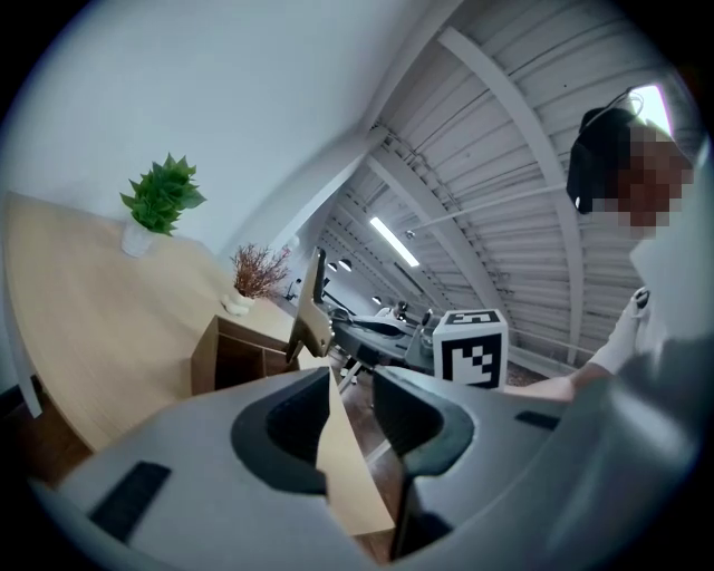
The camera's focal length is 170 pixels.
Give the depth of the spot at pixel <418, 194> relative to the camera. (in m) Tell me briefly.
About 1.93 m from the camera.

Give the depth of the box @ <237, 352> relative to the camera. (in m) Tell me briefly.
About 0.25 m from the camera.

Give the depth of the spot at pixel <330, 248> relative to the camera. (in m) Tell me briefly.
About 4.18 m from the camera.

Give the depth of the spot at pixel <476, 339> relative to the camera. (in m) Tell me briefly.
About 0.12 m from the camera.

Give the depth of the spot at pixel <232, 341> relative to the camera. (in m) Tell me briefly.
About 0.24 m from the camera.

